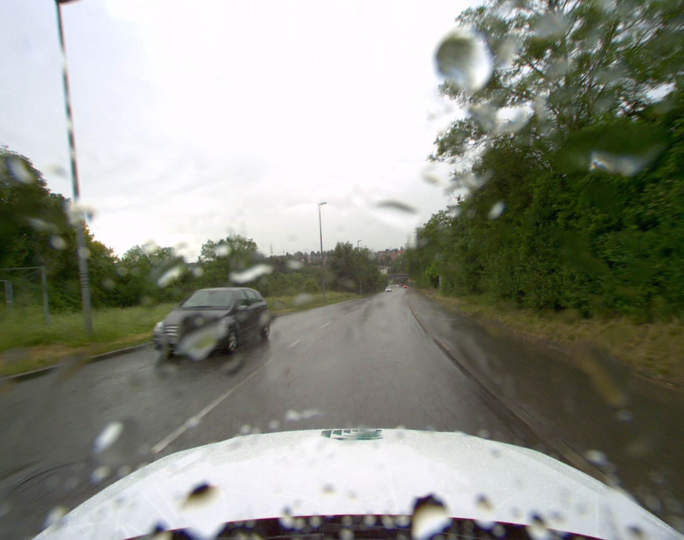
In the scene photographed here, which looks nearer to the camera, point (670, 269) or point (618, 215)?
point (670, 269)

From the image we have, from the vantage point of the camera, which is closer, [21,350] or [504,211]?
[21,350]

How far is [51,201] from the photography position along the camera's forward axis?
2341 centimetres

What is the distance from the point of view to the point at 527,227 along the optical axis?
423 inches

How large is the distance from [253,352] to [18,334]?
4.71 metres

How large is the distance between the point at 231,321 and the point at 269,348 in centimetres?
119

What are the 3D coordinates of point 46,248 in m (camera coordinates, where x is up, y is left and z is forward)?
(1.15, 17.05, 21.88)

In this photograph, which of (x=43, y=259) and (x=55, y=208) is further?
(x=55, y=208)

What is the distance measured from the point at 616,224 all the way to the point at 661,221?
1.40m

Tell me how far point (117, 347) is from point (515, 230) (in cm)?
1152

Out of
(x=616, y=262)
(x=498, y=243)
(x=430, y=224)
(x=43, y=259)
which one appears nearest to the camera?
(x=616, y=262)

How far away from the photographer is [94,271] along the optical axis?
86.1 ft

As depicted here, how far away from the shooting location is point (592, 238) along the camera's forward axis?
797 cm

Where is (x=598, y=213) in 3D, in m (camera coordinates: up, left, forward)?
(1.17, -5.45, 7.96)

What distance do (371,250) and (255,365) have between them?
73.2 meters

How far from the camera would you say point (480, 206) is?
661 inches

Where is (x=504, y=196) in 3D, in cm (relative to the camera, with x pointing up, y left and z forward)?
(273, -612, 1425)

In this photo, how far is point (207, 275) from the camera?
194ft

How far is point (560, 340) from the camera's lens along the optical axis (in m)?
8.14

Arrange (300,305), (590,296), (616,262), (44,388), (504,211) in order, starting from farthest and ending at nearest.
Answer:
(300,305), (504,211), (590,296), (616,262), (44,388)

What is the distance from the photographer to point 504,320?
12.1 metres

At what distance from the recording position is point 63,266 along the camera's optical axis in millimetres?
23237

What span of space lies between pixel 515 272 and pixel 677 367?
746 cm
